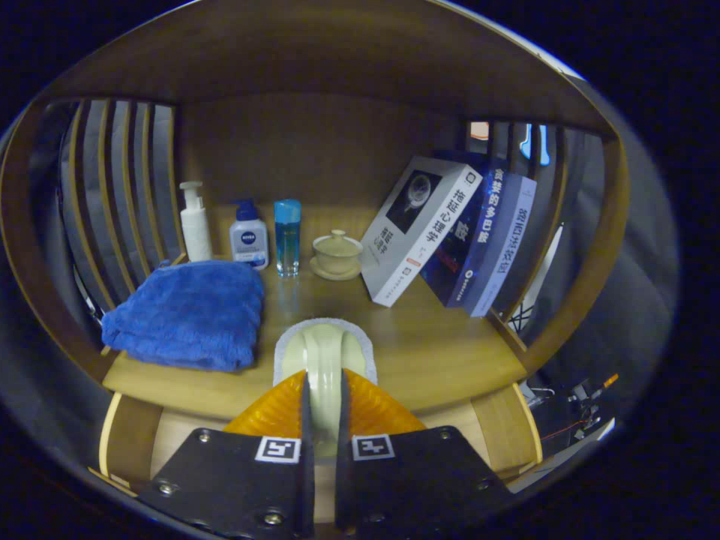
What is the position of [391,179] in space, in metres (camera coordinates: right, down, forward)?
(0.061, -0.188, 0.419)

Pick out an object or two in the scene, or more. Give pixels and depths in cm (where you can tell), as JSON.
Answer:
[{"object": "white pump bottle", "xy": [194, 223], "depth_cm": 31.4}, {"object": "blue cap", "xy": [245, 211], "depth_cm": 33.3}, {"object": "saucer", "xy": [334, 277], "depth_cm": 38.6}, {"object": "clear blue bottle", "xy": [287, 236]}]

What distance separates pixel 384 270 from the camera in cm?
34.8

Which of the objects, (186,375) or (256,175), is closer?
(186,375)

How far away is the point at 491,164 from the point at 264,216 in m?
0.38

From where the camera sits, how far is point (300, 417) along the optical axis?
3.29 inches

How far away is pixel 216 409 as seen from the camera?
0.16 m

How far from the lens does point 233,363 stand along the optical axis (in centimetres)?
19.4

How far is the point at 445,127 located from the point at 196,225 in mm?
486

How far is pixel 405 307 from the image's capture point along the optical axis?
14.13 inches

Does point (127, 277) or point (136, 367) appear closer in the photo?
point (136, 367)

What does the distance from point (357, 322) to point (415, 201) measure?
21.2cm

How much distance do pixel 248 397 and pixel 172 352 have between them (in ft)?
0.29

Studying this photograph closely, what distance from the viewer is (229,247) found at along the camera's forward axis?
0.43 meters

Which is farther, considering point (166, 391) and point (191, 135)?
point (191, 135)

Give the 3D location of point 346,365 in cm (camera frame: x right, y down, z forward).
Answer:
(-0.7, 6.9, 14.5)

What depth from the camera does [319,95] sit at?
304 millimetres

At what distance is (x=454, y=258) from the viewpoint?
0.35m
